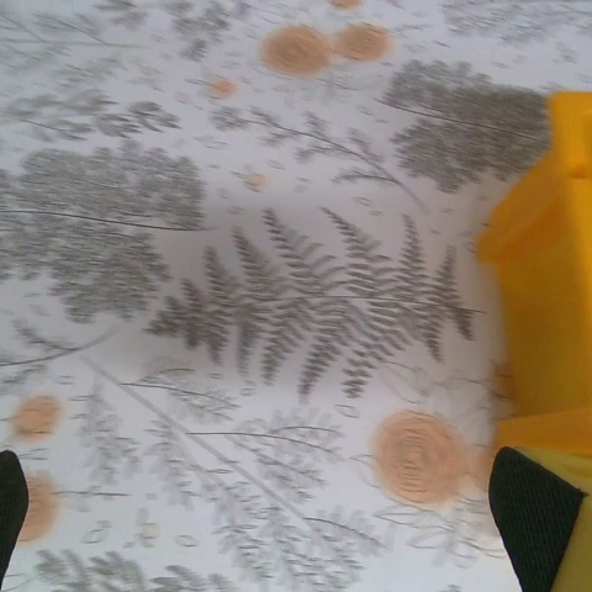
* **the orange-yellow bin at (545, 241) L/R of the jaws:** right
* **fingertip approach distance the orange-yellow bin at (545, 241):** 4.2 in
